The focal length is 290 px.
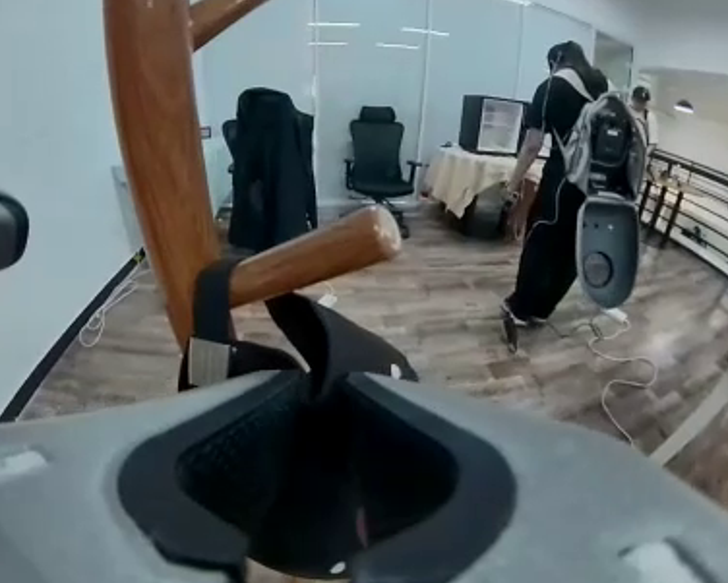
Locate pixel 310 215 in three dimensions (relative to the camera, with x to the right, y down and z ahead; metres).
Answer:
(-0.339, -0.480, 1.807)

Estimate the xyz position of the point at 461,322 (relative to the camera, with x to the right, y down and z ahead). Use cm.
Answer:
(60.7, 20.2, 183.9)

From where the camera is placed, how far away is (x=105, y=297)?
1512 millimetres

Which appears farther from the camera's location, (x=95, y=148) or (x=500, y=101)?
(x=500, y=101)

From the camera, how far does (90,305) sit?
54.28 inches

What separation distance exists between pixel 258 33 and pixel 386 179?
6.145ft

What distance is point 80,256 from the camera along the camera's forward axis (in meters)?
1.262

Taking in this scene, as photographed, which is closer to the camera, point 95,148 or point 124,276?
point 95,148

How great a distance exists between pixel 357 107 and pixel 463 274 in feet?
6.150

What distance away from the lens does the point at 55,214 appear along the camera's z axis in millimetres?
1014

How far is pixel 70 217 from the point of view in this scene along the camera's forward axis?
44.69 inches

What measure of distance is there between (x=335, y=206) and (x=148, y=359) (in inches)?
91.83

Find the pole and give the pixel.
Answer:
[151, 80]

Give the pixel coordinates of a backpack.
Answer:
[606,152]

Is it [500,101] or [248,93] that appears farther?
[500,101]

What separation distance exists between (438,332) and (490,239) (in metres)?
1.484

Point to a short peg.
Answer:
(304, 254)

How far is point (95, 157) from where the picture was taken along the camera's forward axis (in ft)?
4.036

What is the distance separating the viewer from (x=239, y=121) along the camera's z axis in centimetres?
139.1

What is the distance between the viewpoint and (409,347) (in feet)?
5.409
